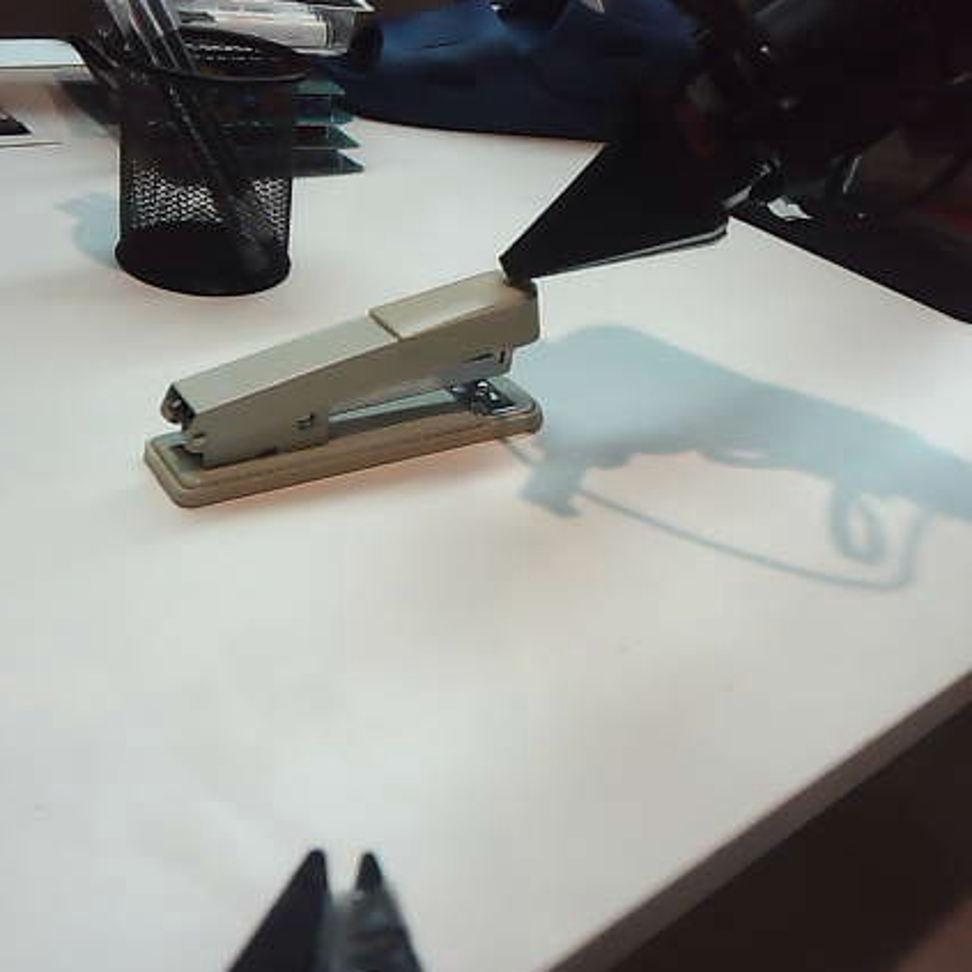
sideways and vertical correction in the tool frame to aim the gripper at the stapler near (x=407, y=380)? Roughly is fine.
Left 1 centimetre, down 8 centimetres

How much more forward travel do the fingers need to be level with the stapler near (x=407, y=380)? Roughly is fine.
About 29 centimetres

